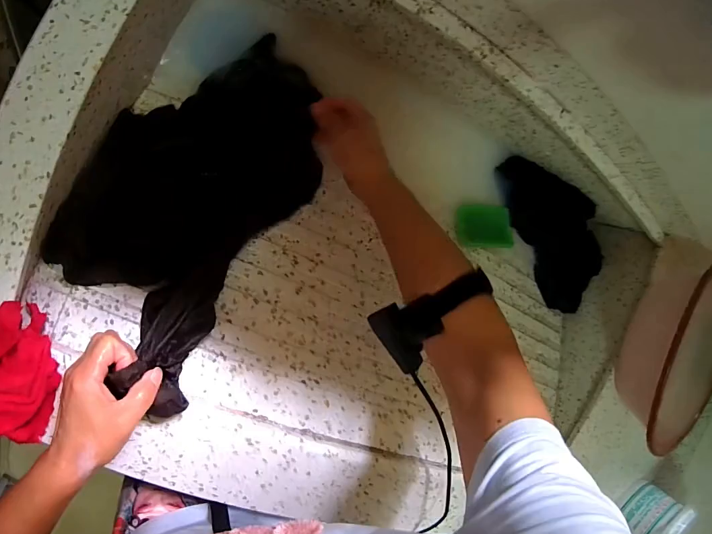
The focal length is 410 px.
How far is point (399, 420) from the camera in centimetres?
47.4

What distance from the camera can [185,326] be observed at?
35.9cm

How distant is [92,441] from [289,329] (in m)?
0.243

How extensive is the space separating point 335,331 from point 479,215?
29.5cm

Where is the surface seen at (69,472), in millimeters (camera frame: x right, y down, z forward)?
(-200, 151, 218)

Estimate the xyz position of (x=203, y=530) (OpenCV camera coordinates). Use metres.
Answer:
(-0.159, 0.300, 0.375)

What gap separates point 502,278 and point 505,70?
1.212 feet

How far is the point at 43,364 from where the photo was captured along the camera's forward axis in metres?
0.274

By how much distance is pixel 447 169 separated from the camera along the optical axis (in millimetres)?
604

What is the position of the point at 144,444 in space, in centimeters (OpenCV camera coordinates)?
(-20.0, 17.5, 33.7)

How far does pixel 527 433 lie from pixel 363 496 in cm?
26.7

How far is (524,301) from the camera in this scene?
678 millimetres

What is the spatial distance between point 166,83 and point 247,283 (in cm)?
27.8

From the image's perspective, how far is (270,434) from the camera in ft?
1.257

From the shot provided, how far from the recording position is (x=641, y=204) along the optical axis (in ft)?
1.685

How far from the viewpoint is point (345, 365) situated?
1.512 ft

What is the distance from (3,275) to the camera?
0.262 meters
